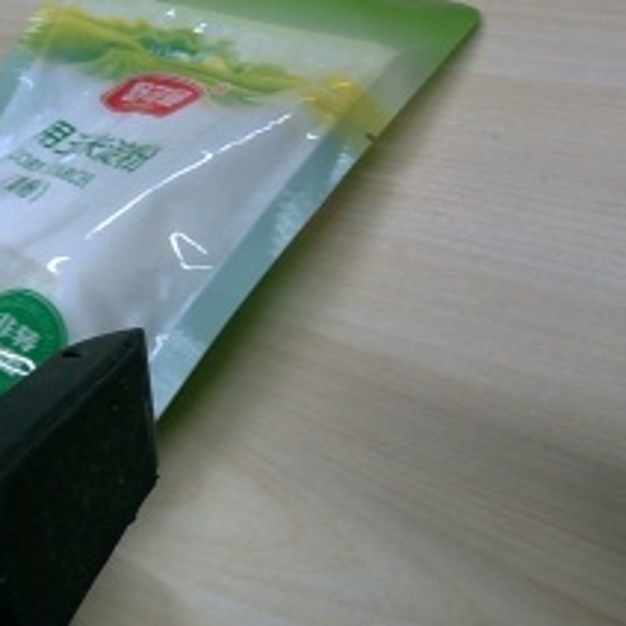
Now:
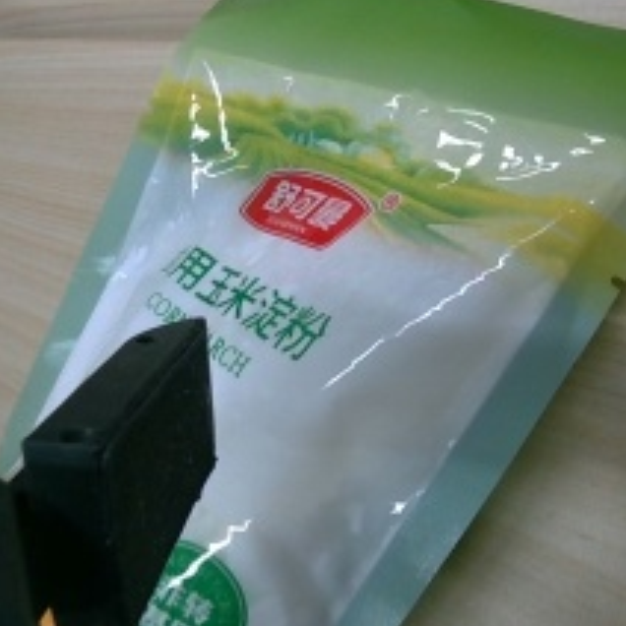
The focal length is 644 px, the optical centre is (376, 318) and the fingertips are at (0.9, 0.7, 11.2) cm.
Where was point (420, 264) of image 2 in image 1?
[234, 118]
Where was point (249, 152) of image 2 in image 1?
[114, 61]
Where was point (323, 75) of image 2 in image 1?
[180, 5]
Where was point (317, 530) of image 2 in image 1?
[132, 291]
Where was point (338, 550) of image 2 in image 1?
[147, 311]
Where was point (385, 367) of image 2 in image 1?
[199, 174]
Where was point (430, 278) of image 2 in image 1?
[240, 125]
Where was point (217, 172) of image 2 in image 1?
[84, 75]
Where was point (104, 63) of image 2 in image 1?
out of view
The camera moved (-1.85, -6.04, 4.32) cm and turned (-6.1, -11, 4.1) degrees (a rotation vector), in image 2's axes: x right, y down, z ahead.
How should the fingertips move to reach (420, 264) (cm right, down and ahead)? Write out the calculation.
Match in image 1: (234, 118)
Lens distortion: small
With the camera's turn undone = (234, 118) rotated by (6.1, 11, -4.1) degrees = (340, 53)
Shift in y = 53 - 264 = -211 px
Pixels from centre = 53 - 318 = -265 px
Depth = (focal length * move down - pixels from centre * move ahead) / shift = (644 * (-6.04) - (-265) * 4.32) / (-211) = (-3889.76 - (-1144.8)) / (-211) = -2744.96 / (-211) = 13.0 cm
Right of the camera = (x - centre x) * depth / focal length = (420 - 376) * 13.0 / 644 = 0.9 cm
Down from the camera = (y - centre y) * depth / focal length = (264 - 318) * 13.0 / 644 = -1.1 cm
From the fingertips = (right, down, depth) - fingertips = (0.9, -1.1, 13.0) - (0.9, 0.7, 11.2) = (0.0, -1.8, 1.8) cm
Would the fingertips close on that exact spot? no
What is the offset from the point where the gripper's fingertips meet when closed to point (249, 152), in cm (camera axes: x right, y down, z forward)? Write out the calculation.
Match in image 1: (114, 61)
Lens distortion: small
With the camera's turn undone = (114, 61) rotated by (6.1, 11, -4.1) degrees = (221, 11)
Shift in y = 11 - 152 = -141 px
Pixels from centre = 11 - 318 = -307 px
Depth = (focal length * move down - pixels from centre * move ahead) / shift = (644 * (-6.04) - (-307) * 4.32) / (-141) = (-3889.76 - (-1326.24)) / (-141) = -2563.52 / (-141) = 18.2 cm
Right of the camera = (x - centre x) * depth / focal length = (249 - 376) * 18.2 / 644 = -3.6 cm
Down from the camera = (y - centre y) * depth / focal length = (152 - 318) * 18.2 / 644 = -4.7 cm
From the fingertips = (right, down, depth) - fingertips = (-3.6, -4.7, 18.2) - (0.9, 0.7, 11.2) = (-4.5, -5.4, 7.0) cm
Would the fingertips close on that exact spot? no
